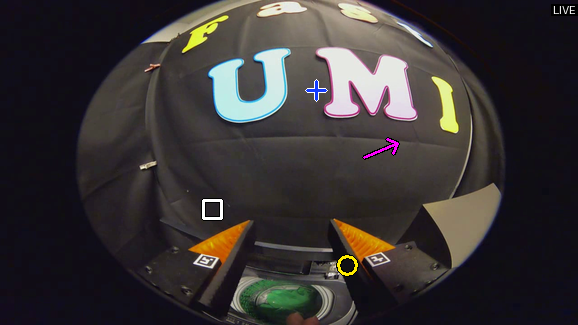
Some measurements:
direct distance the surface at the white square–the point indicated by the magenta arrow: 90.2 cm
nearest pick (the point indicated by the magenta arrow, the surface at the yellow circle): the surface at the yellow circle
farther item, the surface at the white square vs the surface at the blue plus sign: the surface at the white square
